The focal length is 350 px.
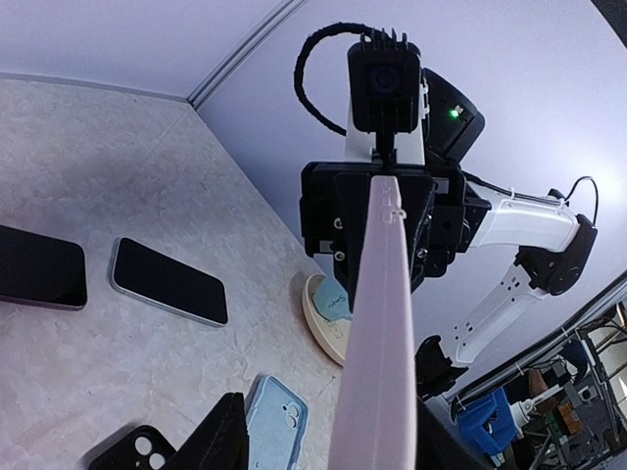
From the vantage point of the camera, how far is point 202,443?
0.215 feet

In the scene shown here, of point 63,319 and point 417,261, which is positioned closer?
point 417,261

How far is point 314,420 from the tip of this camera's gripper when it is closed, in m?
0.361

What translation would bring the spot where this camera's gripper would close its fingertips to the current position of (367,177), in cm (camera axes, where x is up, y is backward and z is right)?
(8.4, -10.0, 2.9)

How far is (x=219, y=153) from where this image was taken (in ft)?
2.280

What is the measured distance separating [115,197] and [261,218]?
1.043 ft

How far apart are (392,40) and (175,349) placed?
0.321 m

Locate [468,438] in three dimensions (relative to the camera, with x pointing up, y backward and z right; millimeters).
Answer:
(-518, -721, 394)

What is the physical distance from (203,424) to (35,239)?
0.283m

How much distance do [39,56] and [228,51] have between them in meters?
0.464

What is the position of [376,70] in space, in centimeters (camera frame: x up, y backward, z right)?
(8.0, -15.3, 3.0)

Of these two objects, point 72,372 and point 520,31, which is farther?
point 520,31

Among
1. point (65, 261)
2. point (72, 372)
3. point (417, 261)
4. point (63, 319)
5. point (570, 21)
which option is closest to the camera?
point (417, 261)

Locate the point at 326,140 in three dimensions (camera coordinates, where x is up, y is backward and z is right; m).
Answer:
(0.211, -0.750, 0.027)

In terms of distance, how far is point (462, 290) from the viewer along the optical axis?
740 mm

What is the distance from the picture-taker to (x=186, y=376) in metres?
0.304

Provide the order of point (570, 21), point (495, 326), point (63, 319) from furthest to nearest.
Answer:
point (570, 21) > point (495, 326) > point (63, 319)

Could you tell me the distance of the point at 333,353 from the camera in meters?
0.517

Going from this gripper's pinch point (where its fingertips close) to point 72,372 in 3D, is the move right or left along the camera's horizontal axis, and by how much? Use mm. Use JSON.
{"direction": "left", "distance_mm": 192}

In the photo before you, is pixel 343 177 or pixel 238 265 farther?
pixel 238 265

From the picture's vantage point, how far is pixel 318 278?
62.0cm

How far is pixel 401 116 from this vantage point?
0.168 metres

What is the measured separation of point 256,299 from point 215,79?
57.1cm

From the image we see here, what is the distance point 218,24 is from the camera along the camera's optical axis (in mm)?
614

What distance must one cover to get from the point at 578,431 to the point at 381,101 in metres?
4.322

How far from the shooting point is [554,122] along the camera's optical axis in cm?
60.4

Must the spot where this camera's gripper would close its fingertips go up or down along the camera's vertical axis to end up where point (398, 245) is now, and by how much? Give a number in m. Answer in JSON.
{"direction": "up", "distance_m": 0.048}
